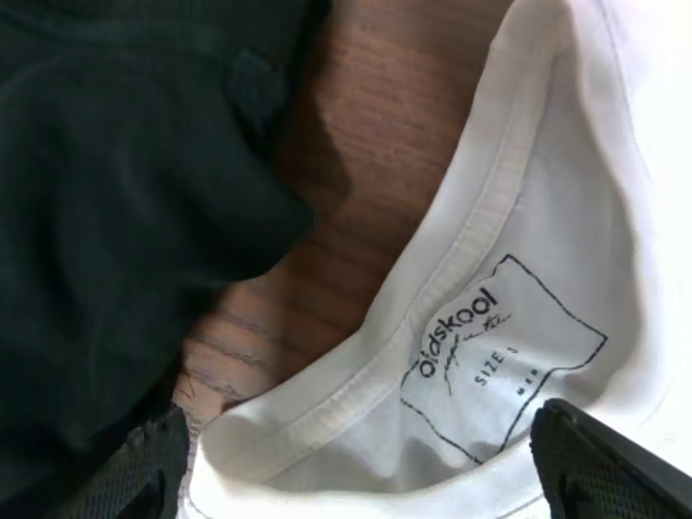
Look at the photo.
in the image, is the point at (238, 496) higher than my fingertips No.
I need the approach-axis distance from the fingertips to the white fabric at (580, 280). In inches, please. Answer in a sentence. The fingertips would draw even with the white fabric at (580, 280) after a forward move of 2.2 in.
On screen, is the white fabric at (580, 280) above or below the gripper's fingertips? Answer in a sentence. The white fabric at (580, 280) appears above the gripper's fingertips in the picture.
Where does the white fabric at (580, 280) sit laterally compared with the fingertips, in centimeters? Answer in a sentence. Taken left-right from the claw, the white fabric at (580, 280) is located 6.8 cm to the right.
